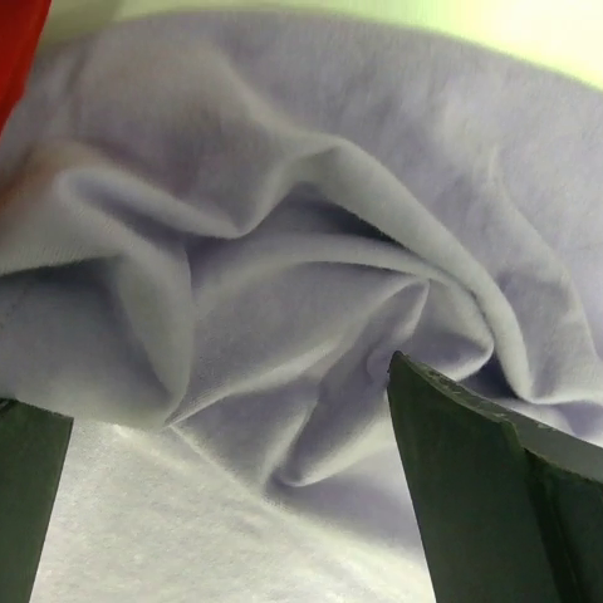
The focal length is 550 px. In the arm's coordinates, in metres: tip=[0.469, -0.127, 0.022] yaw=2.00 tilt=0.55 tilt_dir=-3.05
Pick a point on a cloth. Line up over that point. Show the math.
Cloth: at (268, 219)
Going straight down, the gripper lands at: (231, 371)
Error right in the image ≈ 0.010 m
Error up in the image ≈ 0.041 m
Image right, in the arm's axes = (cos(yaw), sin(yaw)) = (cos(2.00), sin(2.00)) = (-0.416, 0.909)
Image up, in the arm's axes = (-sin(yaw), cos(yaw)) = (-0.909, -0.416)
Move = error right × image right + error up × image up = 0.010 × (-0.416, 0.909) + 0.041 × (-0.909, -0.416) = (-0.041, -0.008) m
New position = tip + move = (0.469, -0.127) + (-0.041, -0.008) = (0.428, -0.135) m
Length of the move = √((-0.041)² + (-0.008)²) = 0.042 m
Lined up before the move (within 0.02 m)? 0.042 ≥ 0.02, so no
